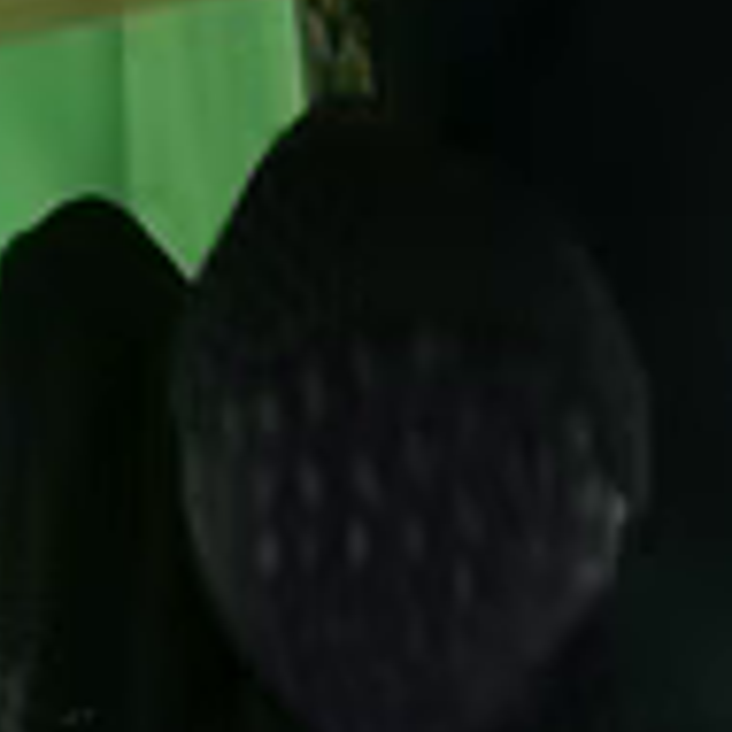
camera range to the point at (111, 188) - 1.33 m
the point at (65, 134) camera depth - 1.29 m
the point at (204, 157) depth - 1.43 m
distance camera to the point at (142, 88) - 1.36 m
